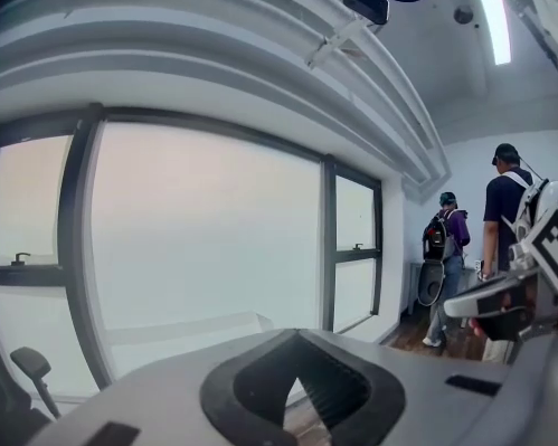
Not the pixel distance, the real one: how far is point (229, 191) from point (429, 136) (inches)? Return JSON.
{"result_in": 73.3}
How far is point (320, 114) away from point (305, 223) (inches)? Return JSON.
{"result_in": 31.9}
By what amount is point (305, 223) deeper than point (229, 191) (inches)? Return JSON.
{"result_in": 11.4}
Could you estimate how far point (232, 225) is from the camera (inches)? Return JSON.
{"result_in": 40.7}
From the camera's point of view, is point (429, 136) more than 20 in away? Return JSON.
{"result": true}
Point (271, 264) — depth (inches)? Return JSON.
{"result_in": 45.0}
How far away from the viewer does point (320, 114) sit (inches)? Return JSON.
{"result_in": 41.8}
